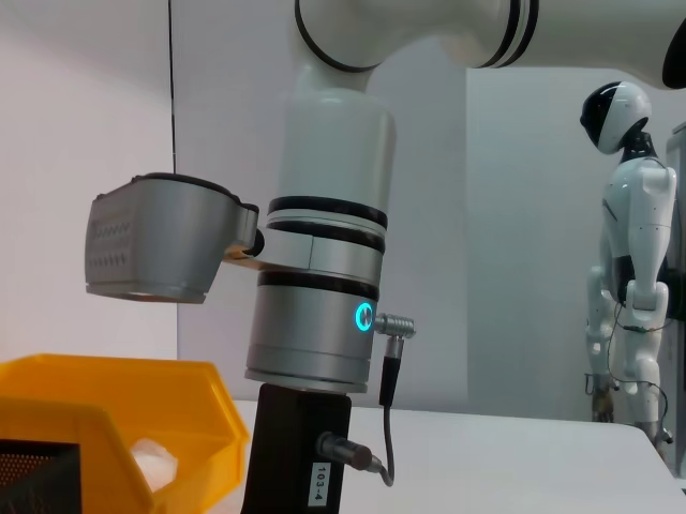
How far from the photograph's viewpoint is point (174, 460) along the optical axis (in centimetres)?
53.3

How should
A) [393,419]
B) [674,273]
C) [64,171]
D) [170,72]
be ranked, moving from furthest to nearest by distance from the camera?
[674,273], [170,72], [393,419], [64,171]

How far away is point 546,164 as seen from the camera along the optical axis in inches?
104.31

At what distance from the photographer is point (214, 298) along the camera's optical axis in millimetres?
902

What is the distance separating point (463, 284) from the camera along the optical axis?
0.847 m

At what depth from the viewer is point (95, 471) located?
42.7 cm

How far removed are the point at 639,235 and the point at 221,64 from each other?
1.305m

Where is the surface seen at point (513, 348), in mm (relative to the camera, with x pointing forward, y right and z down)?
(2708, 734, 367)

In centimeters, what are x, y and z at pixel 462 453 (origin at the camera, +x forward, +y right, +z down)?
(66.9, 12.9, 19.8)

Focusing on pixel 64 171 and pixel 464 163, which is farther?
pixel 464 163

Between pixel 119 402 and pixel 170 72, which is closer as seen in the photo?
pixel 119 402

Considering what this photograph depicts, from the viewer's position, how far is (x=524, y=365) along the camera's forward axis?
270.3cm

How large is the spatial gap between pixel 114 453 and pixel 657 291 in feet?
5.354

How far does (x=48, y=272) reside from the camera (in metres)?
0.663

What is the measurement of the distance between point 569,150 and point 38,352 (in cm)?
238.9

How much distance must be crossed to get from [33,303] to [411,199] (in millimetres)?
464

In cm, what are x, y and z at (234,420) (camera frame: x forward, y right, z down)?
(53.8, -8.4, 13.2)

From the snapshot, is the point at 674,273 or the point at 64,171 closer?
the point at 64,171

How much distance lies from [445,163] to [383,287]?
18.2 centimetres

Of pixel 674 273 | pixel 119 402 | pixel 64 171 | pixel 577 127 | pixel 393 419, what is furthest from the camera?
pixel 577 127

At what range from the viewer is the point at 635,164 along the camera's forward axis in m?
1.832

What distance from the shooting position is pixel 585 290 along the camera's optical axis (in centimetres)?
265.2

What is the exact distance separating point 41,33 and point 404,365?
0.568 meters
